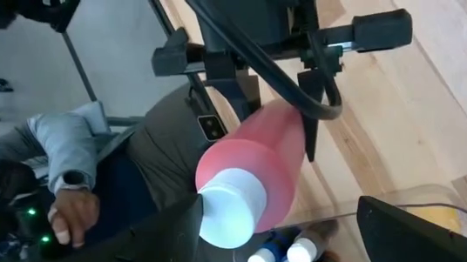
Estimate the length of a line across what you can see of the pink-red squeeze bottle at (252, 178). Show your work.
Actual size ~ 4.5 cm
Opposite edges: (222, 139), (283, 217)
Apparent size = sqrt((283 - 222)**2 + (217 - 139)**2) = 99 px
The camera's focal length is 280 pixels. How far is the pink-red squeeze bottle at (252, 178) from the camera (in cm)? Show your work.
Depth = focal length * actual size / apparent size = 280 * 4.5 / 99 = 12.7 cm
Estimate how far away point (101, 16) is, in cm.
180.8
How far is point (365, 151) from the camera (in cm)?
34.5
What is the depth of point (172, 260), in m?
0.078
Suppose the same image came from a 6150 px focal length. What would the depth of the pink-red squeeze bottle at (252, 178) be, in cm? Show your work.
Depth = focal length * actual size / apparent size = 6150 * 4.5 / 99 = 279.5 cm
